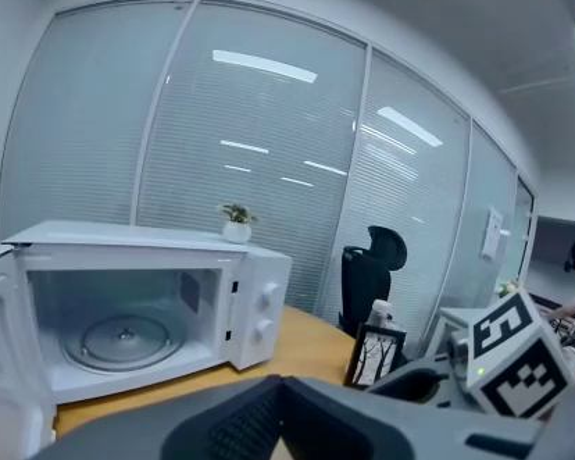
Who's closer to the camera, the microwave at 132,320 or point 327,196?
the microwave at 132,320
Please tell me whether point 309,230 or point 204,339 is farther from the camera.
point 309,230
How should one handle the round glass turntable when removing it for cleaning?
It should be lifted out level with both hands, as glass can break if dropped.
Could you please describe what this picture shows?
The picture shows an office-like room with an open white microwave on a wooden table, a small potted plant on top of it, a black chair behind, glass partitions with blinds, and a cube with black-and-white markers at the right.
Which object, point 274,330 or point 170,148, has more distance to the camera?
point 170,148
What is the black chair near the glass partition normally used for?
It is normally used for sitting, typically while working at a desk.
